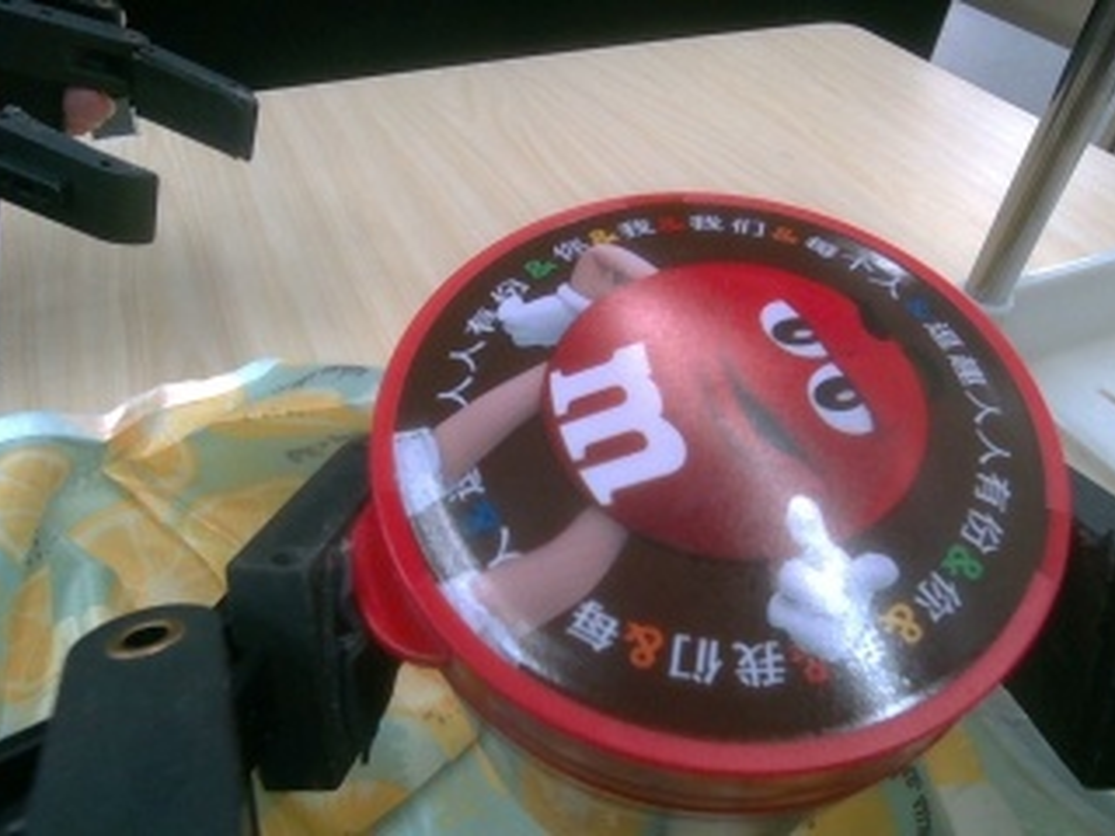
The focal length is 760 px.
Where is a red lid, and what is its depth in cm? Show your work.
Location: (719, 520)
Endpoints: (425, 307), (993, 685)
Span in the image = sqrt((993 - 425)^2 + (685 - 307)^2) = 682 px
True span ≈ 6.2 cm
Depth = focal length * true span / span in the image = 760 * 6.2 / 682 = 6.9 cm
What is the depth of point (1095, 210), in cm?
41.7
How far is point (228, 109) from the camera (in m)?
0.26
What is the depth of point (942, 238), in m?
0.38
